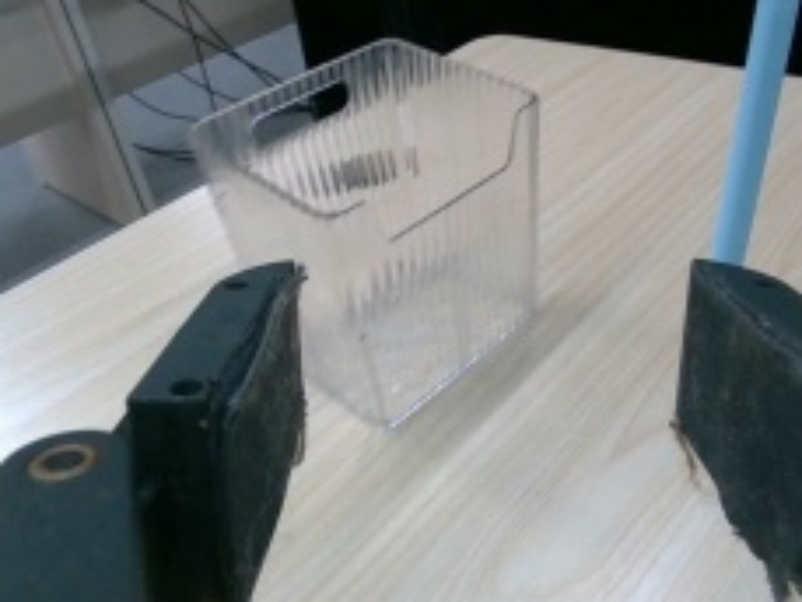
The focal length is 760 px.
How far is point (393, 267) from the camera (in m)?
0.27
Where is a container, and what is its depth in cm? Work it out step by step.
Location: (369, 166)
Edges: (331, 65), (478, 359)
Apparent span = sqrt((478 - 331)^2 + (359 - 65)^2) = 329 px
Real span: about 14.2 cm
Depth = focal length * real span / apparent span = 760 * 14.2 / 329 = 32.8 cm
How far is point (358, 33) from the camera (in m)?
1.41
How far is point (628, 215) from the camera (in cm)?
41.2
